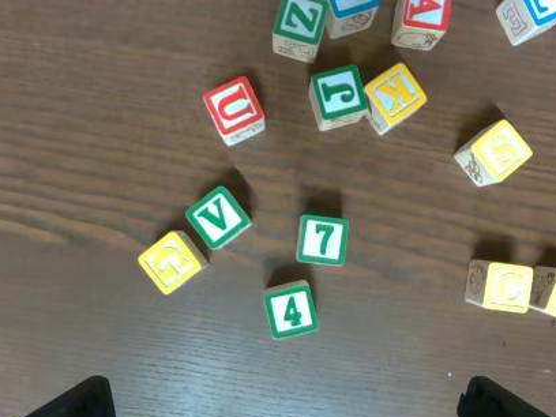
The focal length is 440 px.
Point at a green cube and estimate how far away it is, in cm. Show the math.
Pixel: (218, 218)
Edge pixels: (198, 234), (238, 203)
Size in pixels = sqrt((238 - 198)^2 + (234 - 203)^2) = 51 px
Physical size: about 3.2 cm
Depth = focal length * physical size / size in pixels = 440 * 3.2 / 51 = 27.6 cm
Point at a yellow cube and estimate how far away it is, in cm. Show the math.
Pixel: (173, 260)
Edge pixels: (151, 277), (194, 244)
Size in pixels = sqrt((194 - 151)^2 + (277 - 244)^2) = 54 px
Physical size: about 3.4 cm
Depth = focal length * physical size / size in pixels = 440 * 3.4 / 54 = 27.7 cm
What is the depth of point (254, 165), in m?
0.31
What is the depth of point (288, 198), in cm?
31.0
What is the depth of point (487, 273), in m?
0.28
